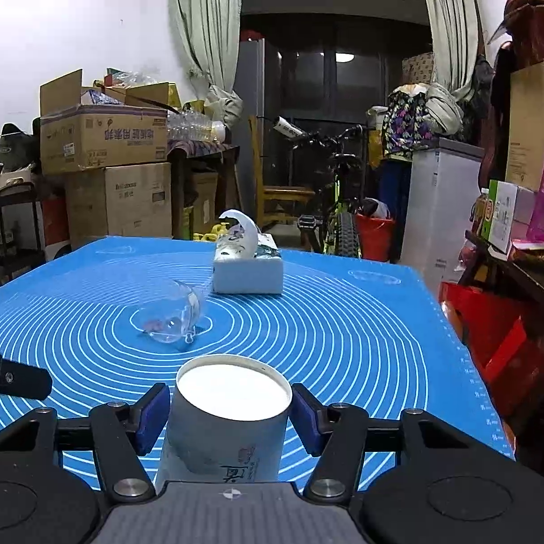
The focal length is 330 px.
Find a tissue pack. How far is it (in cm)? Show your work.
Position in the image: (236, 273)
Edges: (213, 263), (282, 263)
Apparent size = 282 - 213 = 69 px
Real size ~ 8.9 cm
Distance from the camera = focal length * real size / apparent size = 330 * 8.9 / 69 = 42.6 cm
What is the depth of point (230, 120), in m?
1.790
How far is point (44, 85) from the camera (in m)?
0.853
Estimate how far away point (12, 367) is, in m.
0.134
